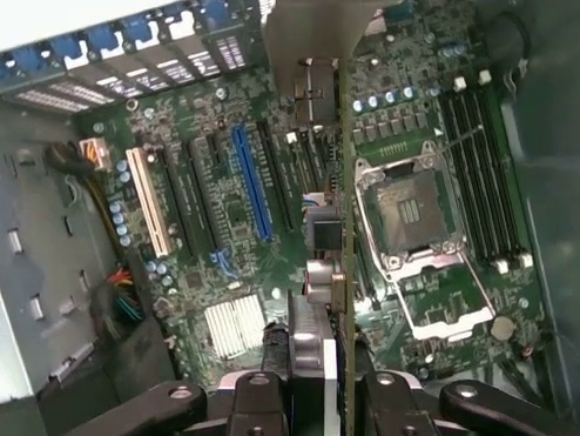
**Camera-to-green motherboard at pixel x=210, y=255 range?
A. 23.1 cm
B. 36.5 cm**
B

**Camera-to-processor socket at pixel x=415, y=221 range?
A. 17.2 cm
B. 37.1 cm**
B

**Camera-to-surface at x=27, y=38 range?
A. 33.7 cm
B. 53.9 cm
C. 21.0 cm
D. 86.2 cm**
C

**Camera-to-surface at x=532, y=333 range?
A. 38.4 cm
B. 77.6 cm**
A

